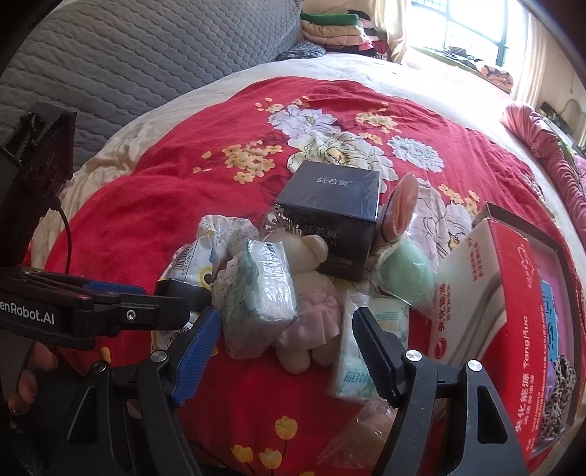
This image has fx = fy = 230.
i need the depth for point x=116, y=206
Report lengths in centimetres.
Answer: 24.1 centimetres.
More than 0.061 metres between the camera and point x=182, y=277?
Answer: Yes.
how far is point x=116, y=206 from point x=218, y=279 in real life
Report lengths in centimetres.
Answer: 21.4 centimetres.
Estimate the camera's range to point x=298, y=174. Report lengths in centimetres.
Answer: 18.5 centimetres.
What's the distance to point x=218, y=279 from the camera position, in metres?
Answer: 0.168 metres.
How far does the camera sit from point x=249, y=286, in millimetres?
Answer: 115 millimetres.
